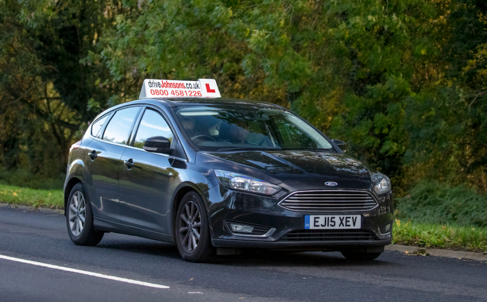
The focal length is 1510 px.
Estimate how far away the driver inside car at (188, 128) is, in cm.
1691.8
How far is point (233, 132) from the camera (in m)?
16.947
